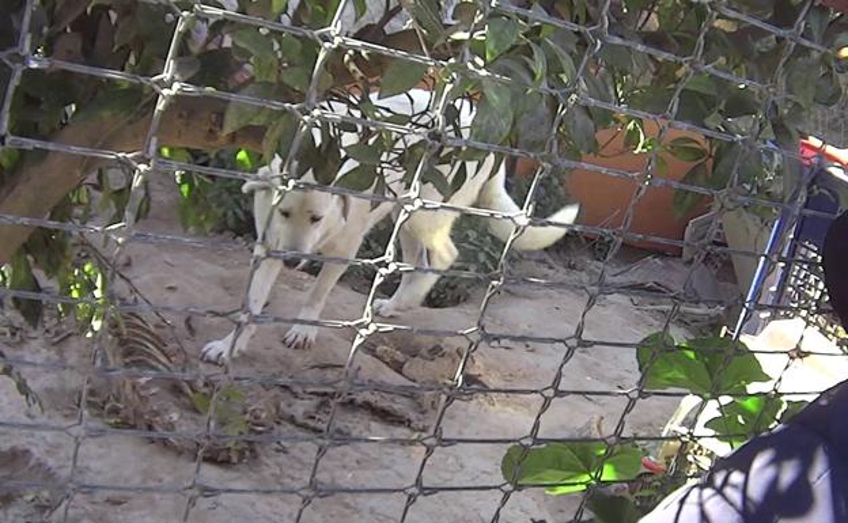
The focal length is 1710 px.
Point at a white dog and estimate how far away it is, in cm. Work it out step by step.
Pixel: (358, 218)
Endpoints: (203, 351), (575, 204)
Span in pixels = √((575 - 203)² + (351 - 204)²) = 400 px
Physical span ≈ 87.6 cm
Distance = focal length · physical span / span in pixels = 1710 · 87.6 / 400 = 374.5 cm
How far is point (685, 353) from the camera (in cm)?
228.0
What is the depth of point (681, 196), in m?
2.218
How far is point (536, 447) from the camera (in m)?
2.251
